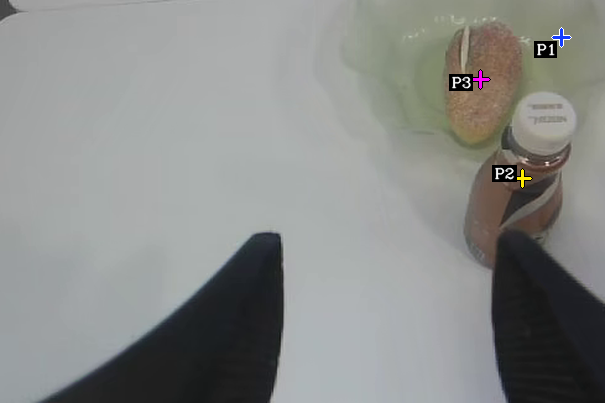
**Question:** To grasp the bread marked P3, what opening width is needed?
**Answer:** 6.2 cm

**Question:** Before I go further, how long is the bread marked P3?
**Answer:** 10.1 cm

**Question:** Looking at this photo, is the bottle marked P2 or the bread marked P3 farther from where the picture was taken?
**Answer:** the bread

